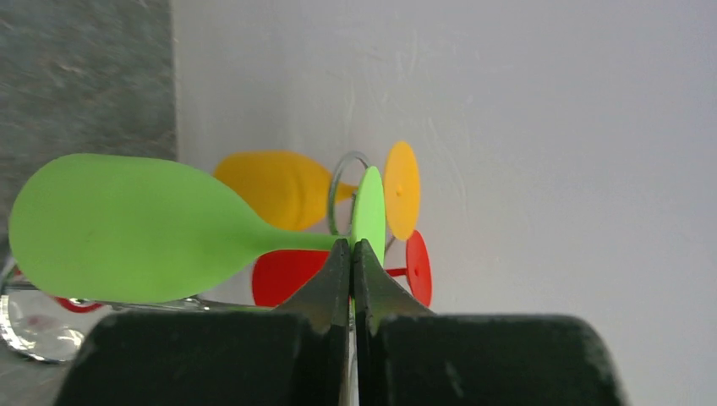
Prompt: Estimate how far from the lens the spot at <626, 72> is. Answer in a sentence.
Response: From where the picture was taken, the spot at <626, 72> is about 36.2 cm away.

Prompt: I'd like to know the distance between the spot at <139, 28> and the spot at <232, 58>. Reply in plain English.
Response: Straight-line distance, the spot at <139, 28> to the spot at <232, 58>: 11.7 cm.

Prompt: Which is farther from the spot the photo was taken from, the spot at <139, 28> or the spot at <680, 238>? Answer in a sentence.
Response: Of the spot at <139, 28> and the spot at <680, 238>, the one sitting further away is the spot at <139, 28>.

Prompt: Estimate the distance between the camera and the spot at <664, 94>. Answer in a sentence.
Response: As far as I can tell, the spot at <664, 94> is 35.2 cm from the camera.

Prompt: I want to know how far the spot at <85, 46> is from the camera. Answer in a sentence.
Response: The distance from the camera to the spot at <85, 46> comes out to 38.9 cm.

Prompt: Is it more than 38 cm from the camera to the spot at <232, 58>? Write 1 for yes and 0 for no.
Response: 1

